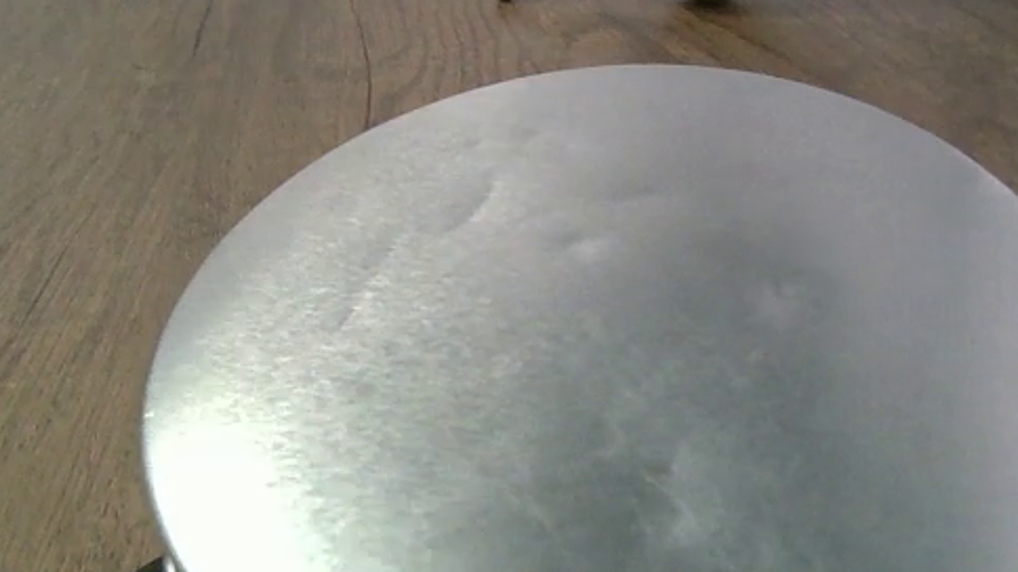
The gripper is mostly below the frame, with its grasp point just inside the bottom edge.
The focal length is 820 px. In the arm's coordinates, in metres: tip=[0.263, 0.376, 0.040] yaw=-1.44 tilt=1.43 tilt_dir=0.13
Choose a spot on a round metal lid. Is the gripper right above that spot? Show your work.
Round metal lid: at (623, 415)
Going straight down, the gripper lands at: (617, 559)
Error right in the picture ≈ 0.000 m
Error up in the picture ≈ -0.016 m, after correcting for the viewing angle (in raw pixels, the point is above the landing spot)
Picture right, in the arm's axes = (cos(yaw), sin(yaw)) = (cos(-1.44), sin(-1.44)) = (0.130, -0.991)
Picture up, in the arm's axes = (-sin(yaw), cos(yaw)) = (0.991, 0.130)
Move = error right × picture right + error up × picture up = 0.000 × (0.130, -0.991) + (-0.016) × (0.991, 0.130) = (-0.016, -0.002) m
Goal = tip + move = (0.263, 0.376) + (-0.016, -0.002) = (0.247, 0.374) m
Distance to move = √((-0.016)² + (-0.002)²) = 0.016 m
Lined up (within 0.02 m)? 0.016 < 0.02, so yes
